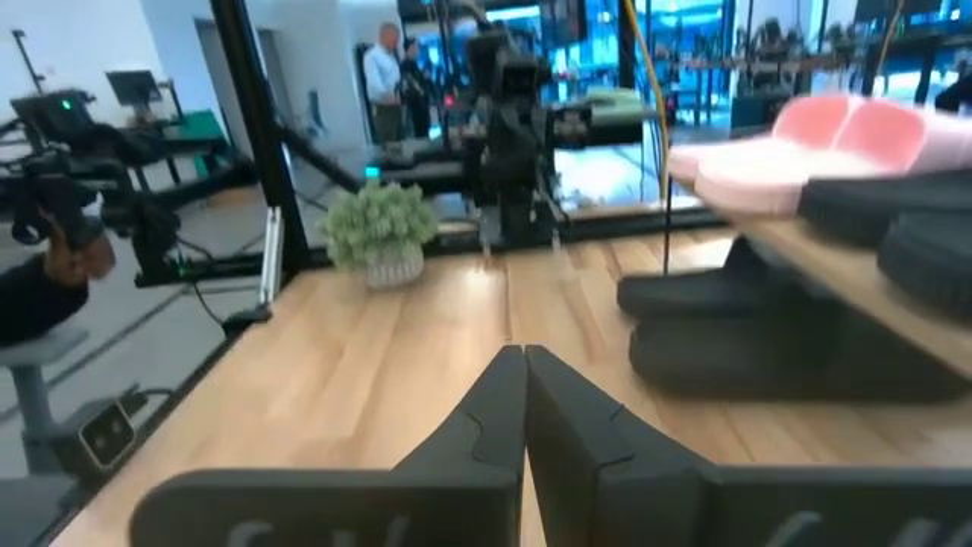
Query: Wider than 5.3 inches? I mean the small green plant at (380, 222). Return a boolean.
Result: False
